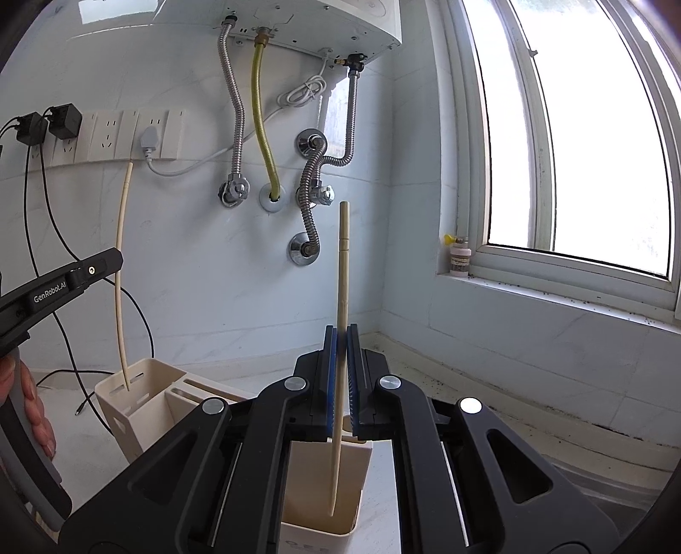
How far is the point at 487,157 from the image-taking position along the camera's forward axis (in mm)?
459

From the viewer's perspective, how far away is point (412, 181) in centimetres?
54.1

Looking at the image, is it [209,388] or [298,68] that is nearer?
[209,388]

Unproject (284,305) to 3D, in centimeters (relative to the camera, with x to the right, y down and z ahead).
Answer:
(-10.4, 7.1, 49.9)

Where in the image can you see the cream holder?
(124, 404)

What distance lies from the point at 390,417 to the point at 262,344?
18.10 inches

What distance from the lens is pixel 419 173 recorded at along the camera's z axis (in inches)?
20.48

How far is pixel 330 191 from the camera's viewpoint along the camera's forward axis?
1.391ft

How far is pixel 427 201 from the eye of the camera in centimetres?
51.1

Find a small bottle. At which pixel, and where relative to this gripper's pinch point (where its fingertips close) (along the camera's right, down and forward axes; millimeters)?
(460, 258), offset (241, -58, 352)

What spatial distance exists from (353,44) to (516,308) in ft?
1.87

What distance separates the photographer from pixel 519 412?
12.64 inches

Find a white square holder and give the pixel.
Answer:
[323, 524]

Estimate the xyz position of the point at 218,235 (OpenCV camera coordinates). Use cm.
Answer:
(-20.3, -5.6, 40.7)

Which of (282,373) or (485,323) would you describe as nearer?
(485,323)

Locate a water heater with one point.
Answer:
(297, 21)

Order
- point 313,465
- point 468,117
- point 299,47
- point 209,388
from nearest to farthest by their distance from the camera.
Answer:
point 313,465 < point 209,388 < point 299,47 < point 468,117

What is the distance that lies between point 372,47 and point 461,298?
20.63 inches

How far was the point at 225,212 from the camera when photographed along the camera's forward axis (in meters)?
0.41

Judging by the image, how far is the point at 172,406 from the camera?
14.9cm

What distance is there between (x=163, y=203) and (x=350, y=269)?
0.40 metres

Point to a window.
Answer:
(574, 141)
